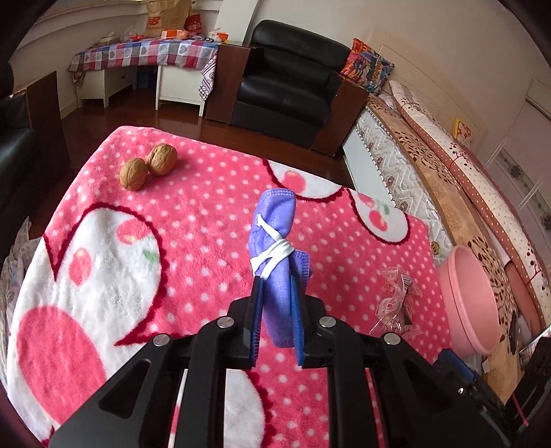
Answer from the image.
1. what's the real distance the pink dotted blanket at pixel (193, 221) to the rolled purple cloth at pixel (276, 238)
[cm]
10.2cm.
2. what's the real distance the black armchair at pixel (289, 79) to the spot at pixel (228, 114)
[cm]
48.7cm.
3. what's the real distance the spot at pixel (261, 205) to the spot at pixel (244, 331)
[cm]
8.2cm.
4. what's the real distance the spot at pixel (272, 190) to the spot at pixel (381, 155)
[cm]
93.2cm.
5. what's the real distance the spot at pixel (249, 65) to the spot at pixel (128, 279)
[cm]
128.9cm.
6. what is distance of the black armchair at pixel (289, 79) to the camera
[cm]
118.0cm.
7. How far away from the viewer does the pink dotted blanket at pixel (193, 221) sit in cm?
19.1cm.
